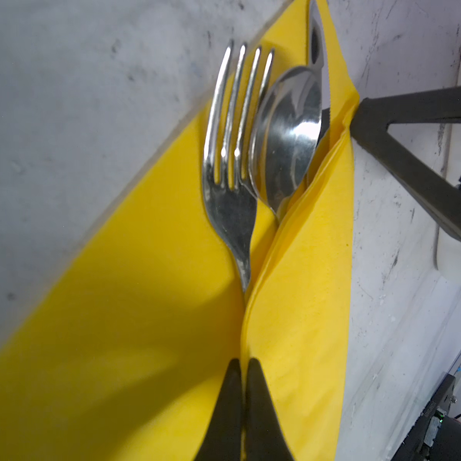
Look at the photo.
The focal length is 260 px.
### Up or down, going by the wrist camera, to point the end effector at the fork?
(A) up (B) down
(A) up

### how far ahead along the gripper direction is the fork
(A) 2 cm (B) 1 cm
(A) 2 cm

